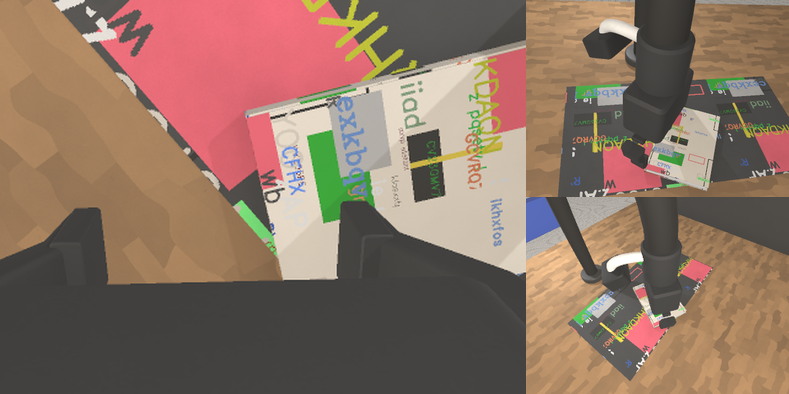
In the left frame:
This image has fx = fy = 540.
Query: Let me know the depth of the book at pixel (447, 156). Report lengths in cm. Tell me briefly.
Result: That's 27.9 cm.
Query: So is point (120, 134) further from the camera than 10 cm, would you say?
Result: yes
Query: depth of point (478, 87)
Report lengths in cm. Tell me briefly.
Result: Looks like 26.9 cm.
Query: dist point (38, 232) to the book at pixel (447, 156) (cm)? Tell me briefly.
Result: That's roughly 21.9 cm.
